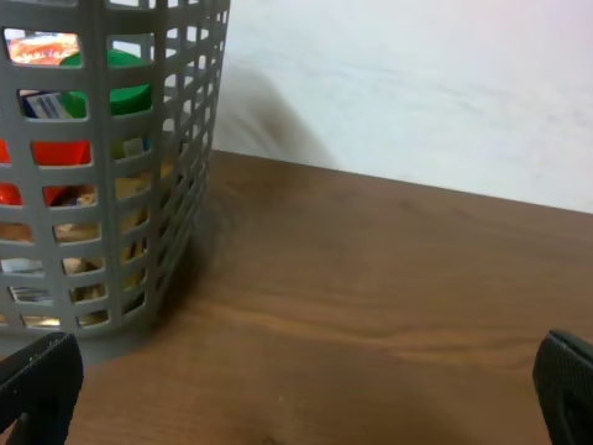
Hey, which is nearer the camera, the white wall at (479, 99) or point (159, 420)?
point (159, 420)
Give me the depth of point (47, 210).
196 millimeters
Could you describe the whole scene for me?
A grey plastic basket with rectangular holes stands on a brown wooden surface at the left, with colourful items showing through its sides. Behind it is a plain white wall, and the rest of the surface in view is mostly empty. Two dark gripper tips poke in at the lower left and right edges.
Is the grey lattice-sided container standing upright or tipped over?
Standing upright
what is distance of point (68, 186) to the camera
193 millimeters
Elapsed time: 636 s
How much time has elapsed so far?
636 s
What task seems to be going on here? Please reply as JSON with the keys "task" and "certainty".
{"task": "unclear; possibly putting items into or taking them out of a grey basket", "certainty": "low"}
From this vantage point, how far off is point (389, 303)?
377 millimeters
